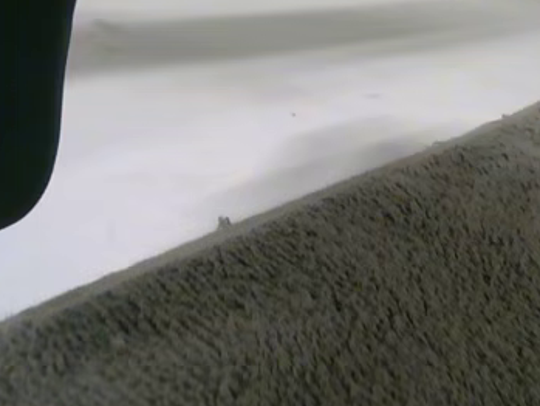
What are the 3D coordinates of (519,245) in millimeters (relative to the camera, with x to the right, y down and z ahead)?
(65, 11, 157)

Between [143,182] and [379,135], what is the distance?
0.312 feet

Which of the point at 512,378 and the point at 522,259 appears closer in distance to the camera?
the point at 512,378

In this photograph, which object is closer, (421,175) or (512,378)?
(512,378)

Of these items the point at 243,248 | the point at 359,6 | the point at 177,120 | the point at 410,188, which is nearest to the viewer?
the point at 243,248

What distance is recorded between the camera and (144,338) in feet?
0.391

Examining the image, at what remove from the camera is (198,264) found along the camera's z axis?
5.51 inches

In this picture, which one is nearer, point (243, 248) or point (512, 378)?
point (512, 378)

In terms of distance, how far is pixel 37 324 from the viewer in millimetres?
121

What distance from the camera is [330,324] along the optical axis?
0.411 ft

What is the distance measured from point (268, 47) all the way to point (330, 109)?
0.101 meters

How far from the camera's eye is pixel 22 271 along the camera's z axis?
0.470 feet

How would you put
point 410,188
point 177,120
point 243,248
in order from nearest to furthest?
point 243,248 < point 410,188 < point 177,120

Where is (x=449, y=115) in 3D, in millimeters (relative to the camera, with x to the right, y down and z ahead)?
(79, -38, 260)

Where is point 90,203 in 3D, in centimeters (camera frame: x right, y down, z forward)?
(-4.8, 0.0, 17.1)

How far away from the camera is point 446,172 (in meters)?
0.191

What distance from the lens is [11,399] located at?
0.347 feet

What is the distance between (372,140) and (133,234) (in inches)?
4.08

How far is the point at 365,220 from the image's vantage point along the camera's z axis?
0.527 ft

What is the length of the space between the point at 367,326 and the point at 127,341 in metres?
0.046

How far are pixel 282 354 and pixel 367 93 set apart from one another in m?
0.185

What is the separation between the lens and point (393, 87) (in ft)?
0.953

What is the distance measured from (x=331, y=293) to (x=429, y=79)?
0.205m
